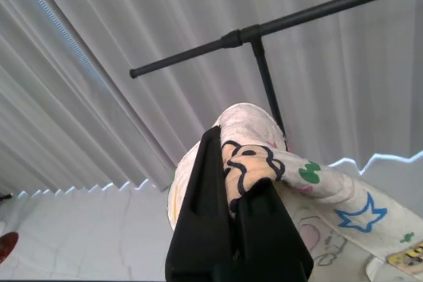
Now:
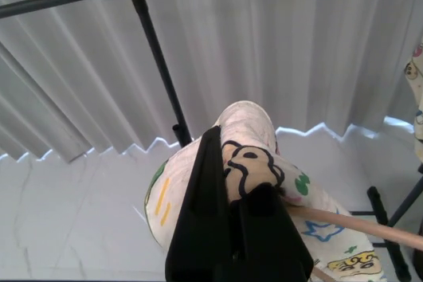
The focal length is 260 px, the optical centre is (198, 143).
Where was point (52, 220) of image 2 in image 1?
[151, 243]
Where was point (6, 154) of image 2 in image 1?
[112, 183]
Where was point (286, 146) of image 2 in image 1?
[382, 173]
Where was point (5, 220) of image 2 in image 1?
[112, 241]
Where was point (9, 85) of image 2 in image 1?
[121, 125]
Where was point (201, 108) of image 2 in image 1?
[288, 137]
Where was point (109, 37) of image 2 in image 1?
[204, 78]
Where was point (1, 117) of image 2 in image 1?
[112, 151]
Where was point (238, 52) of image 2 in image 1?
[327, 81]
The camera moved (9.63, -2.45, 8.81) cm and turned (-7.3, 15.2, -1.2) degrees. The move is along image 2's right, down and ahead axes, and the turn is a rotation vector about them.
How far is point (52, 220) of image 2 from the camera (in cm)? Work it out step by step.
In image 1: (151, 243)
Lens distortion: small
With the camera's turn undone = (151, 243) rotated by (7.3, -15.2, 1.2) degrees = (76, 212)
Disparity in x = 76 − 52 = 24 px
Pixels from centre = 76 − 198 = -122 px
Depth = (focal length × move right − pixels from centre × move ahead) / disparity = (260 × 9.63 − (-122) × 8.81) / 24 = (2503.8 − (-1074.82)) / 24 = 3578.62 / 24 = 149.1 cm
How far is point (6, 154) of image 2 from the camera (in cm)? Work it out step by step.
In image 1: (112, 183)
Lens distortion: small
With the camera's turn undone = (112, 183) rotated by (7.3, -15.2, 1.2) degrees = (27, 150)
Disparity in x = 27 − 6 = 21 px
Pixels from centre = 27 − 198 = -171 px
Depth = (focal length × move right − pixels from centre × move ahead) / disparity = (260 × 9.63 − (-171) × 8.81) / 21 = (2503.8 − (-1506.51)) / 21 = 4010.31 / 21 = 191.0 cm
